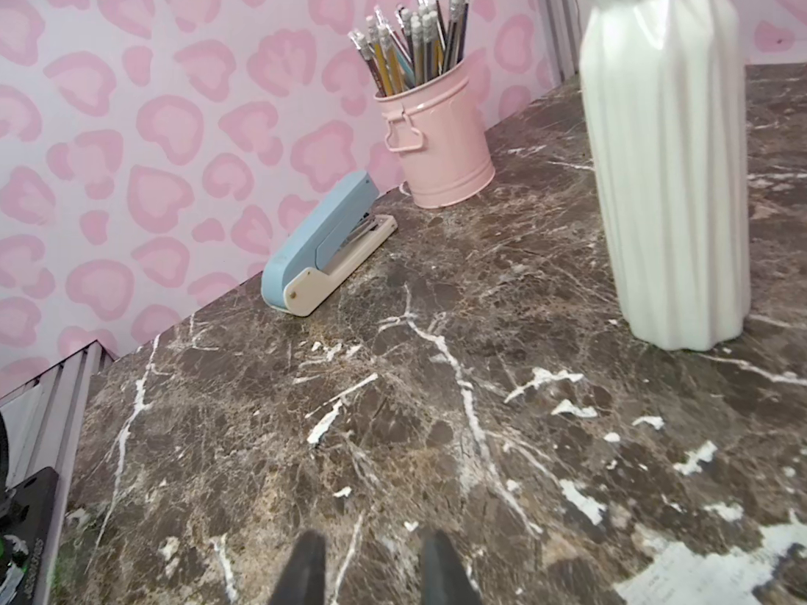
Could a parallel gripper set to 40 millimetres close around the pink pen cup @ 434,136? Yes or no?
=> no
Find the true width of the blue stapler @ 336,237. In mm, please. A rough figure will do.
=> 63 millimetres
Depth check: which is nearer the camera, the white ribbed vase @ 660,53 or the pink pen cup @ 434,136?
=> the white ribbed vase
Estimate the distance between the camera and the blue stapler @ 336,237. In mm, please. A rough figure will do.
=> 455 millimetres
